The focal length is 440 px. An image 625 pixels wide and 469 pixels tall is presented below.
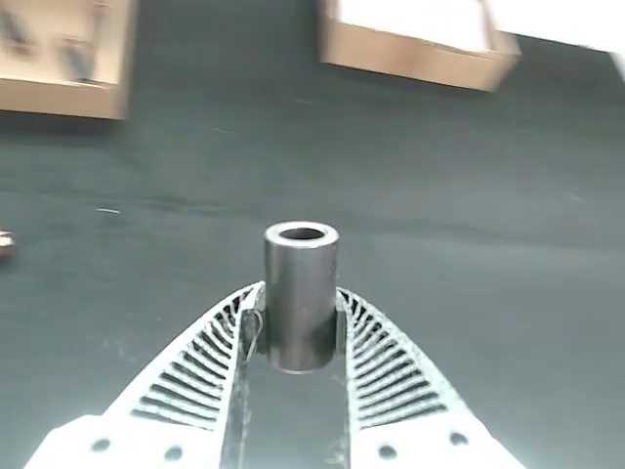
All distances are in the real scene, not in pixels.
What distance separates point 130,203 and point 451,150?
32.2 centimetres

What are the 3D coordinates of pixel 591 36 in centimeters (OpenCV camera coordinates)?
(39.2, -26.5, 61.3)

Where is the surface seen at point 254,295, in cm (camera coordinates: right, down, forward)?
(-1.6, 2.0, 13.0)

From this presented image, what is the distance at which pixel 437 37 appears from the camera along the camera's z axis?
1.613ft

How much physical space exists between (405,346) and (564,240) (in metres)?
0.409

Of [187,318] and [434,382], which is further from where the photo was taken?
[187,318]

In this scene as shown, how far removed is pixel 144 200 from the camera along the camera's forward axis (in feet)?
1.189

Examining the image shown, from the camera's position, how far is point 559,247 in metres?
0.433

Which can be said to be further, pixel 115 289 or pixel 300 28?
pixel 300 28

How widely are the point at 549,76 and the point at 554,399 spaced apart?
0.418 metres

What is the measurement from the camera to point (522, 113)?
0.527m

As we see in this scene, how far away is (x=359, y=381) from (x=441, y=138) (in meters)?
0.424

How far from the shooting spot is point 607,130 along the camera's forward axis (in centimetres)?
54.7

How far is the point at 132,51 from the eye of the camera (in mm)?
439

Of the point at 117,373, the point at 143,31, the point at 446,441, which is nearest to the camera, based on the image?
the point at 446,441

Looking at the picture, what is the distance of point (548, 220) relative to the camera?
0.448 meters

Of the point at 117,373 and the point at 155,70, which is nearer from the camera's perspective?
the point at 117,373

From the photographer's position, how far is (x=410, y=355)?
0.100m

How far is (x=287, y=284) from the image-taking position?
0.119 metres

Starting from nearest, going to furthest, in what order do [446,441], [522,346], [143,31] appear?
[446,441] < [522,346] < [143,31]

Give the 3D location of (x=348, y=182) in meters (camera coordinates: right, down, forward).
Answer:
(0.037, -0.043, 0.418)

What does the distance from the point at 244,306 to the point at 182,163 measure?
291 millimetres

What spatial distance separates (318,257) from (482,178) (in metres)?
0.390
